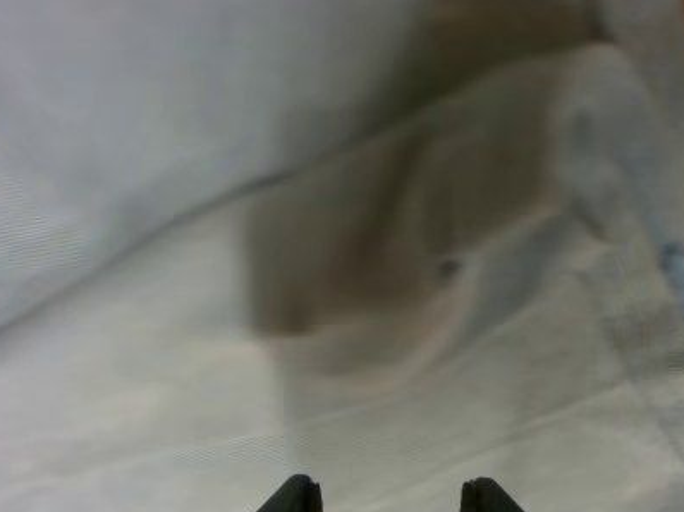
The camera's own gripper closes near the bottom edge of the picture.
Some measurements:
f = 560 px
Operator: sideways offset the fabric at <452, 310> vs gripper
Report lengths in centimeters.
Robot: right 1.5 cm
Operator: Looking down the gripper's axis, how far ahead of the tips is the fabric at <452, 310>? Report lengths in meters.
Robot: 0.048 m
